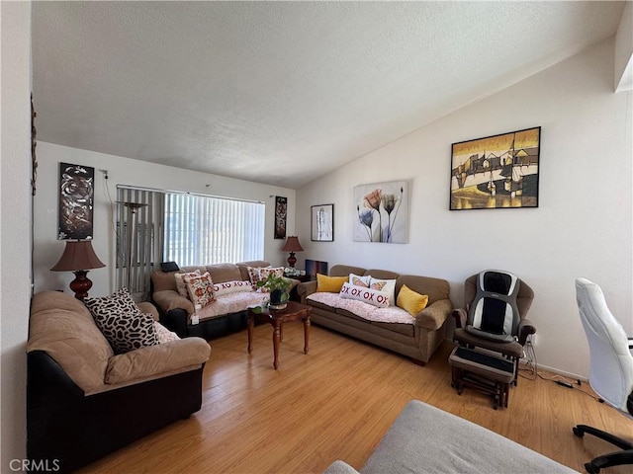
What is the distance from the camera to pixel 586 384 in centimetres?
231

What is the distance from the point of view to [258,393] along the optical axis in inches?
81.8

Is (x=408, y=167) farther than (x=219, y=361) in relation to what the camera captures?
Yes

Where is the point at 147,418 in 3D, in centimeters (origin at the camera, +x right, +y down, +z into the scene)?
(-108, 116, 156)

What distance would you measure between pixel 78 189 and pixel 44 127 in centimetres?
65

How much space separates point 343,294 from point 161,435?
7.81 ft

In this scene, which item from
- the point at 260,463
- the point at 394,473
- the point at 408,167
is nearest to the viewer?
the point at 394,473

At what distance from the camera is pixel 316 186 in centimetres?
487

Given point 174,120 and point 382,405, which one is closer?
point 382,405

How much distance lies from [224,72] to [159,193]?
217 centimetres

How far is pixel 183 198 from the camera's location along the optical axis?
3678 mm

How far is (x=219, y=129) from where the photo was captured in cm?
276

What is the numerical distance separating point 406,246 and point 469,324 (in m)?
1.30

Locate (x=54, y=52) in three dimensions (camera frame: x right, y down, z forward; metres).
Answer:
(-1.72, -1.21, 1.60)

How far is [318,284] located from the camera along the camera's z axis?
3934 mm

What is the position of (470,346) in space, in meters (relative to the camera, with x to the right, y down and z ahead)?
(1.61, 1.15, 2.56)

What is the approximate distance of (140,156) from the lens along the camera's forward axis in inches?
123

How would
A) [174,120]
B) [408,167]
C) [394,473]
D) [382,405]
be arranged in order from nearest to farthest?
[394,473]
[382,405]
[174,120]
[408,167]

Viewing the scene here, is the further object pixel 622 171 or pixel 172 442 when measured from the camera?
pixel 622 171

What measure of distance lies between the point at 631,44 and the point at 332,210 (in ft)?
11.6

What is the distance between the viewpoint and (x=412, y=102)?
2.76m

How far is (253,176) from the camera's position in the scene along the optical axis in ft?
14.0

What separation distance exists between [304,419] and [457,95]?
3.56m
